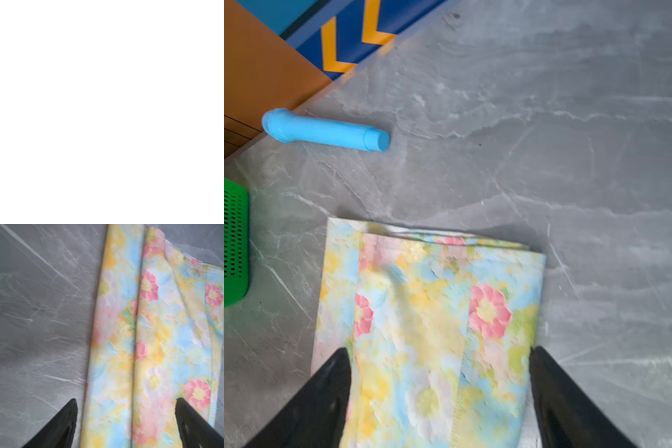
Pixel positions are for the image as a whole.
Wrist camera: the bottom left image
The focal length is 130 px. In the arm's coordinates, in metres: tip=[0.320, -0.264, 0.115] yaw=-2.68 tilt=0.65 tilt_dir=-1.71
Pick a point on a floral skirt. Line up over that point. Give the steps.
Floral skirt: at (156, 340)
Spot straight below the gripper: (101, 376)
Gap right in the image ≈ 0.085 m
Gap up in the image ≈ 0.048 m
Image right, in the arm's axes = (cos(yaw), sin(yaw)) = (cos(-2.68), sin(-2.68)) = (-0.895, -0.445)
Image up, in the arm's axes = (-sin(yaw), cos(yaw)) = (0.445, -0.895)
Move = gap right · image right + gap up · image up = 0.085 · (-0.895, -0.445) + 0.048 · (0.445, -0.895) = (-0.055, -0.081) m
Target = tip + move = (0.320, -0.264) + (-0.055, -0.081) = (0.265, -0.345) m
Distance to move = √((-0.055)² + (-0.081)²) = 0.098 m
Lined up before moving (within 0.02 m)? 0.098 ≥ 0.02, so no
